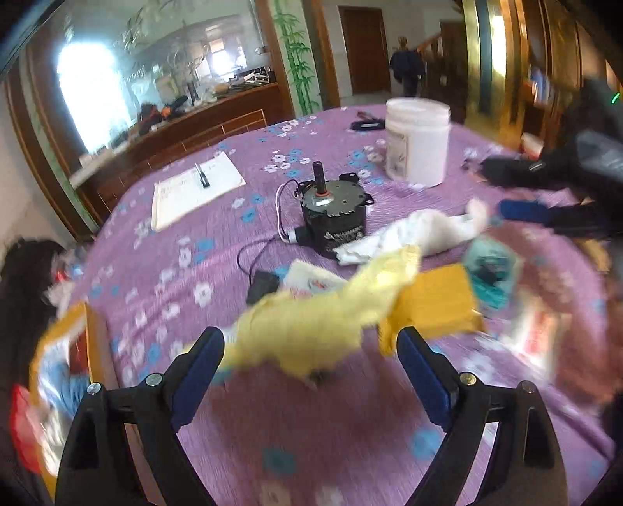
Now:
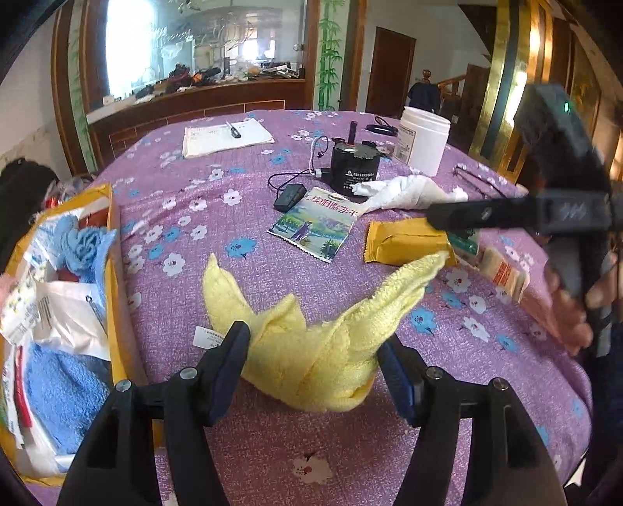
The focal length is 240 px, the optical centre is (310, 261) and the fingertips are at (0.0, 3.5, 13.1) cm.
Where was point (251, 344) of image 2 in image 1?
out of view
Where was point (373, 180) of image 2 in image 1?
[362, 235]
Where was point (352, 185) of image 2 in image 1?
[336, 248]
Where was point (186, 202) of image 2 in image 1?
[158, 311]
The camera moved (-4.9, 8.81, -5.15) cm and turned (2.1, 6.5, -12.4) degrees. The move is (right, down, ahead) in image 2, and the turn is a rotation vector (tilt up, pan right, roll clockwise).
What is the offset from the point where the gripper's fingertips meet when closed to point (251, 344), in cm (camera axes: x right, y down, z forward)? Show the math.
Match in image 1: out of view, so can't triangulate
Depth ≈ 11.1 cm
Right of the camera ≈ -2.9 cm
Down from the camera ≈ 4.1 cm
From the fingertips = (right, down, depth) - fingertips = (-2.9, 4.1, 11.1) - (0.0, 3.5, 13.1) = (-2.9, 0.6, -2.0) cm
Between the fingers? maybe
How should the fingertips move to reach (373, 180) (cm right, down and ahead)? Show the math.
Match in image 1: (362, 235)
Lens distortion: too large to triangulate
Depth ≈ 27.3 cm
Right of the camera ≈ 7.7 cm
Down from the camera ≈ -10.0 cm
From the fingertips = (right, down, depth) - fingertips = (7.7, -10.0, 27.3) - (0.0, 3.5, 13.1) = (7.7, -13.5, 14.2) cm
Between the fingers? no
